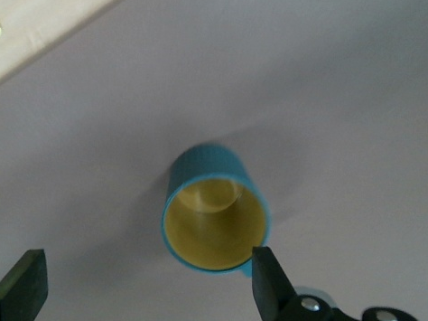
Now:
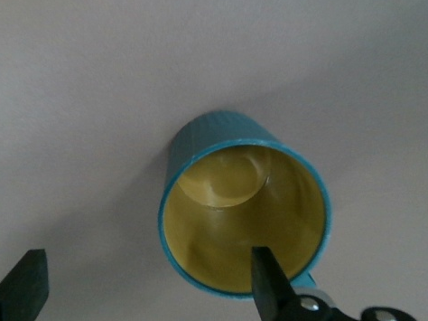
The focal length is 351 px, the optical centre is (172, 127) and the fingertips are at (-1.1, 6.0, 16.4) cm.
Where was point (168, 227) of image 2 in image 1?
[167, 225]
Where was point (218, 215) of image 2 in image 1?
[204, 218]
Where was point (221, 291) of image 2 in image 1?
[201, 268]
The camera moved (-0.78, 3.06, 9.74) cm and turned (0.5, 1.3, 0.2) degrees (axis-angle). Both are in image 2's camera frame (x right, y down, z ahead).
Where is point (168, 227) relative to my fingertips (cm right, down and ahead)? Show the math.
In image 1: (167, 225)
Lens distortion: small
Without the rotation = (167, 225) rotated by (-0.5, -1.3, -0.2) degrees = (159, 228)
Disparity in x = 159 − 168 = -9 px, too small to triangulate
Depth ≈ 18.7 cm
Right of the camera = (x − centre x) × depth ÷ focal length = (168 − 172) × 18.7 ÷ 351 = -0.2 cm
Down from the camera = (y − centre y) × depth ÷ focal length = (227 − 127) × 18.7 ÷ 351 = 5.3 cm
Offset = (right, down, depth) − fingertips = (-0.2, 5.3, 18.7) − (-1.1, 6.0, 16.4) = (0.9, -0.7, 2.3) cm
Between the fingers? no
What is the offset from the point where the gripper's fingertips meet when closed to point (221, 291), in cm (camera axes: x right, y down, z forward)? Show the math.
In image 1: (201, 268)
Lens distortion: small, but the point shifts too little to triangulate reliably
Depth ≈ 17.5 cm
Right of the camera = (x − centre x) × depth ÷ focal length = (221 − 172) × 17.5 ÷ 351 = 2.4 cm
Down from the camera = (y − centre y) × depth ÷ focal length = (291 − 127) × 17.5 ÷ 351 = 8.2 cm
Offset = (right, down, depth) − fingertips = (2.4, 8.2, 17.5) − (-1.1, 6.0, 16.4) = (3.5, 2.2, 1.1) cm
Between the fingers? no
